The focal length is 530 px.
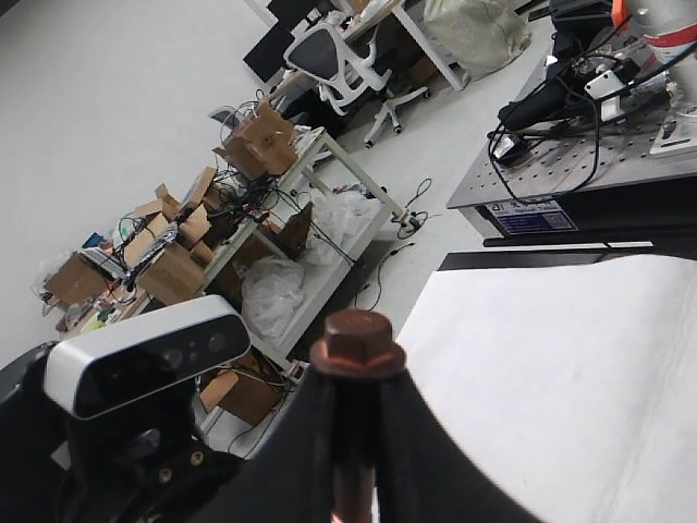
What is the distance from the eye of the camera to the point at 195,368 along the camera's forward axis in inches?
7.62

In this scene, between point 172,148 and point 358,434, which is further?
point 172,148

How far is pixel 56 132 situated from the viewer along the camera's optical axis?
11.433ft

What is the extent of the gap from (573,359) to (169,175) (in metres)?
3.651

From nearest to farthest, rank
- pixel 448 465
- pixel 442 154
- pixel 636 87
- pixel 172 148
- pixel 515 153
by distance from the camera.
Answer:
1. pixel 448 465
2. pixel 636 87
3. pixel 515 153
4. pixel 442 154
5. pixel 172 148

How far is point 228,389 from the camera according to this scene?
7.120 ft

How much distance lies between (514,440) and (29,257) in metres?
3.697

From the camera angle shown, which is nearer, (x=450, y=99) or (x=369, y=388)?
(x=369, y=388)

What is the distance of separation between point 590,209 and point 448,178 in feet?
6.262

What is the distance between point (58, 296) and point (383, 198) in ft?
6.723

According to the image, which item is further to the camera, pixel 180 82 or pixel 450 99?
pixel 180 82

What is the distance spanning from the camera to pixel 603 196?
602 mm

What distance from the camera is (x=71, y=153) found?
3.527m

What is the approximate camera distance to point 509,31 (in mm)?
2832

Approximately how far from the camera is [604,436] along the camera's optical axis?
449 mm

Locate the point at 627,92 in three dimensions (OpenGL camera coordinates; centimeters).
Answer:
(29.2, 15.9, -58.5)

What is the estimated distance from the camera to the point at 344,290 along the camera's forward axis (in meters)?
2.544

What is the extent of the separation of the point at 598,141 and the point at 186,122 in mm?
3635

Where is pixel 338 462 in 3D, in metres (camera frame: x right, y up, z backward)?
(-0.003, -0.041, -0.100)

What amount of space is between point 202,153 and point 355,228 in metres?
1.943

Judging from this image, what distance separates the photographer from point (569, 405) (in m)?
0.492

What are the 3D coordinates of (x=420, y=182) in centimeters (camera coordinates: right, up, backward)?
(32.3, 28.7, -270.5)

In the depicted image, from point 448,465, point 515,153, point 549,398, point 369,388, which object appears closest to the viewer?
point 448,465
